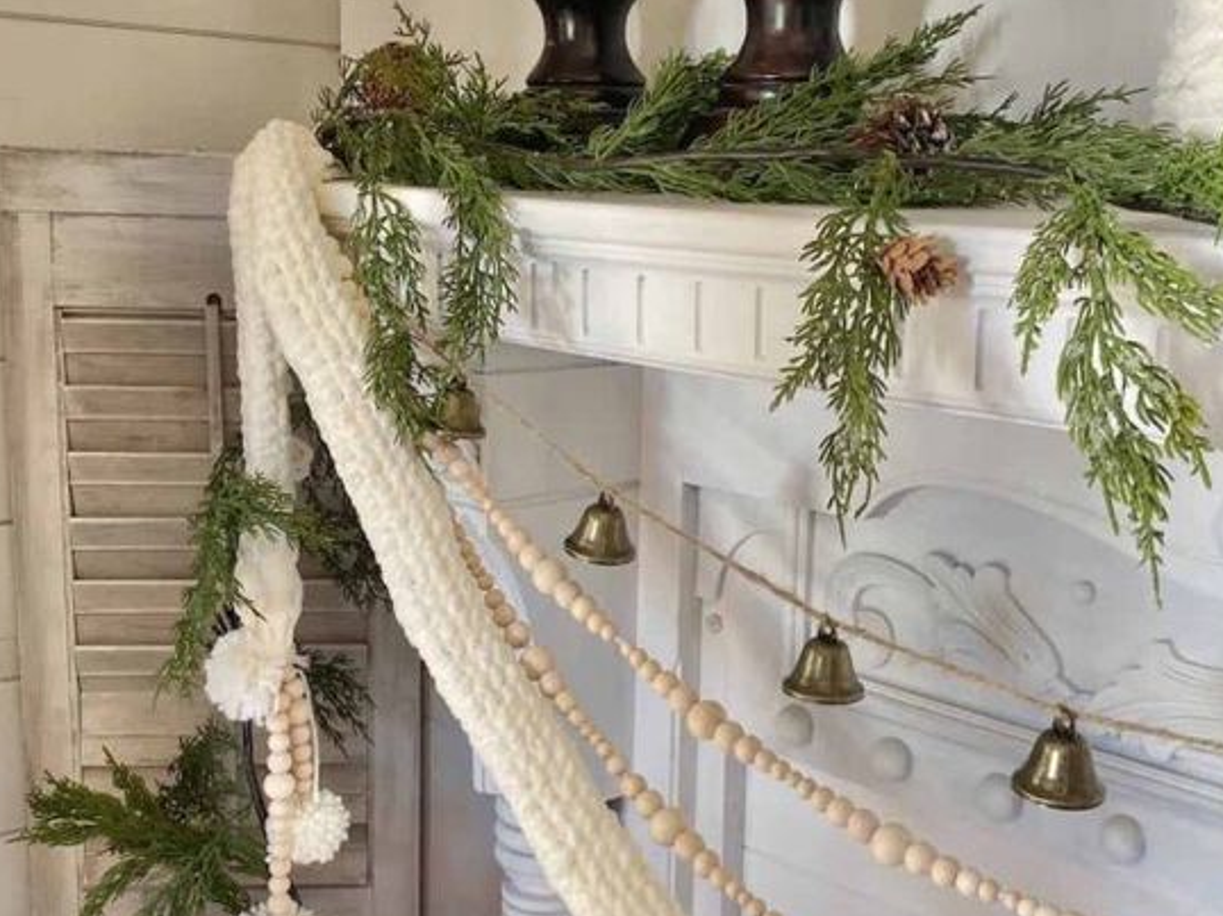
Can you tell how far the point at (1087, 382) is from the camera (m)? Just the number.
1.0

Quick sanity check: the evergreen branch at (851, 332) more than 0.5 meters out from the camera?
Yes.

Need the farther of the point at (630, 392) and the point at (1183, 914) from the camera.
point at (630, 392)

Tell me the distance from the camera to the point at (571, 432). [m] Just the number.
1.5

